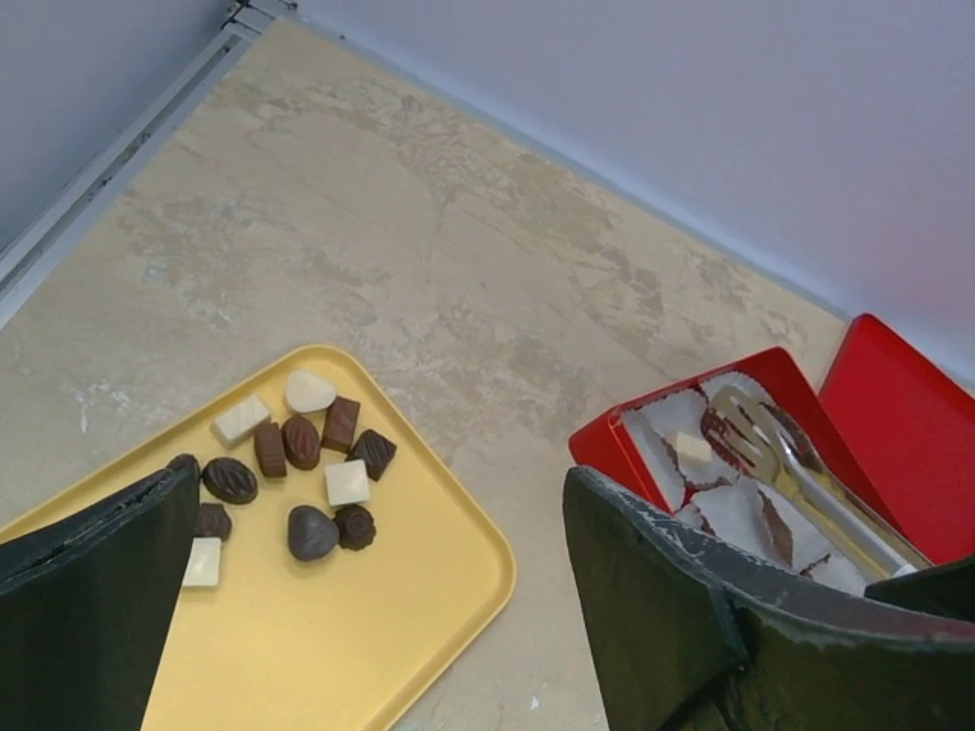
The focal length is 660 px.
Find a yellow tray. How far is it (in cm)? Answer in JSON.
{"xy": [310, 646], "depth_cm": 38.3}
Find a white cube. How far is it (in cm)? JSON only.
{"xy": [346, 475], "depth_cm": 41.9}
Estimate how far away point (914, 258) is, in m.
0.636
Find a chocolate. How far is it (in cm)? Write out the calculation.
Pixel: (229, 478)
Edge pixels: (204, 468), (256, 494)
Size in the image = sqrt((256 - 204)^2 + (494 - 468)^2) = 58 px
Physical size ≈ 3.5 cm
Distance = focal length * physical size / size in the image = 660 * 3.5 / 58 = 39.8 cm
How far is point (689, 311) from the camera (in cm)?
61.5
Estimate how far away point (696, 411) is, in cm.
53.9
